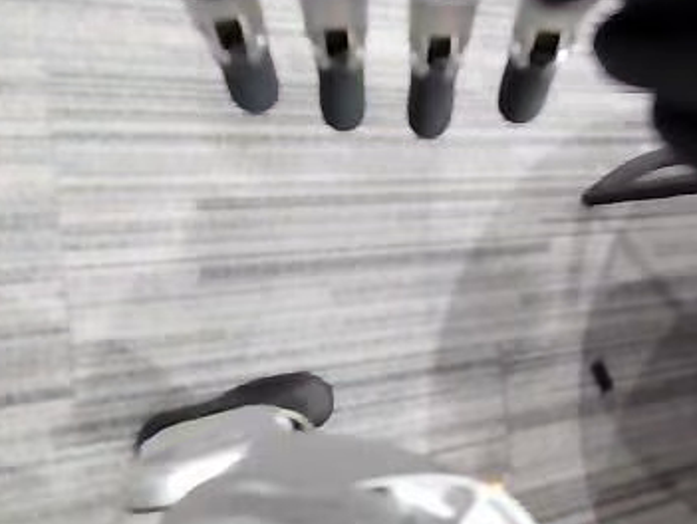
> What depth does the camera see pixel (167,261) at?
60.6 cm.
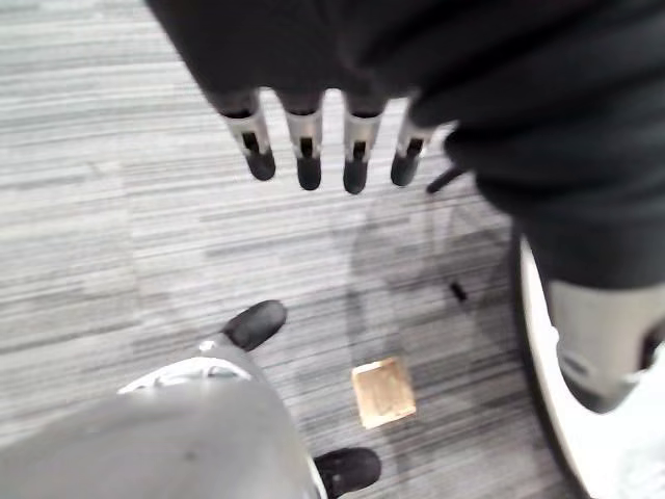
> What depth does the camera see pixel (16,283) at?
53.3 cm.
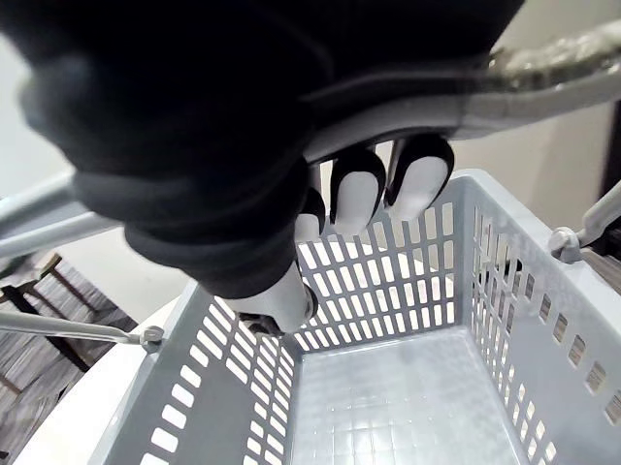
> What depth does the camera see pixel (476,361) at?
31.6 cm.
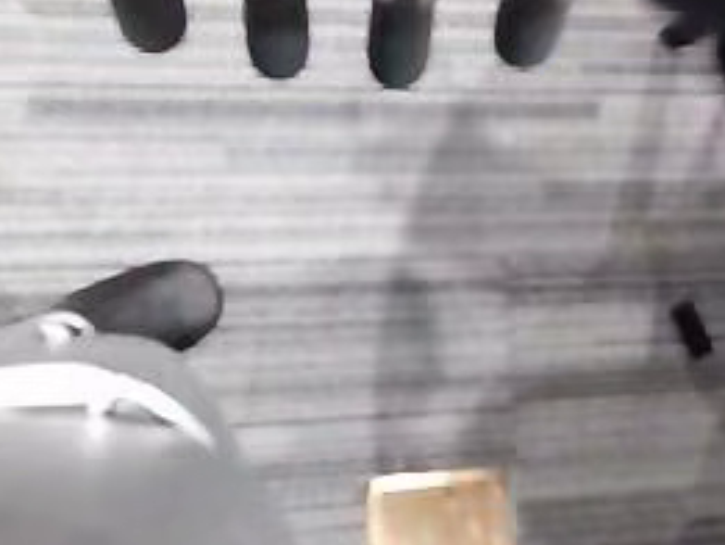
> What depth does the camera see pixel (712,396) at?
65.5 cm.
